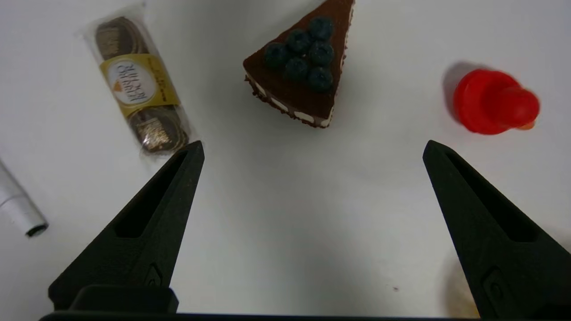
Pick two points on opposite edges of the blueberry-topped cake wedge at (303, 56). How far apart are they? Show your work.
Actual size ≈ 5.4 cm
Endpoints: (262, 48), (342, 65)
Size in pixels = √((342 − 262)² + (65 − 48)²) = 82 px
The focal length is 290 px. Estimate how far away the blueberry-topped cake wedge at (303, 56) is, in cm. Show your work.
Depth = focal length × actual size ÷ size in pixels = 290 × 5.4 ÷ 82 = 19.1 cm
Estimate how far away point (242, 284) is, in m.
0.253
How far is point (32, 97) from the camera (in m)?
0.257
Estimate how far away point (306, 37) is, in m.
0.186
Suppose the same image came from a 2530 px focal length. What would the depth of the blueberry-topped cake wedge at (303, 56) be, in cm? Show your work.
Depth = focal length × actual size ÷ size in pixels = 2530 × 5.4 ÷ 82 = 166.6 cm
